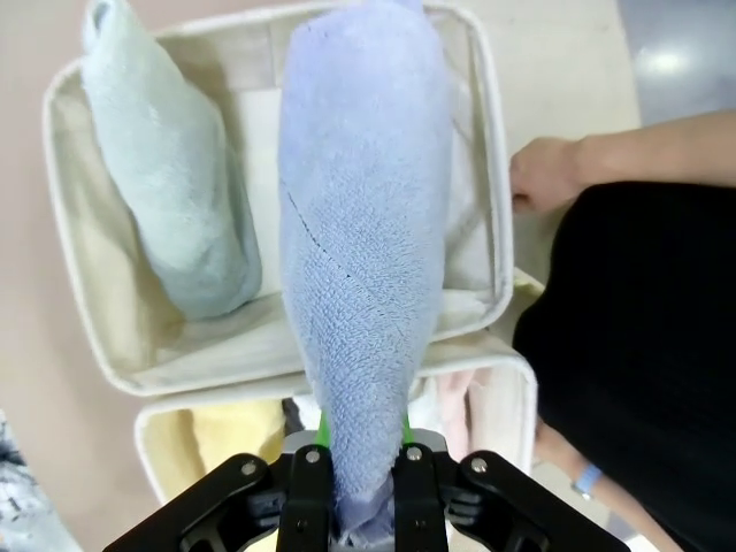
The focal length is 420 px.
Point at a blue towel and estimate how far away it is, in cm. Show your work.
Pixel: (366, 123)
Edge pixels: (282, 270), (443, 274)
Apparent size = √((443 − 282)² + (274 − 270)²) = 161 px
Real size ≈ 5.4 cm
Depth = focal length × real size ÷ apparent size = 420 × 5.4 ÷ 161 = 14.1 cm
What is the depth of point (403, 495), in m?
0.088
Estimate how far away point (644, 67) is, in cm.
121.7
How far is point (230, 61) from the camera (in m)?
0.263
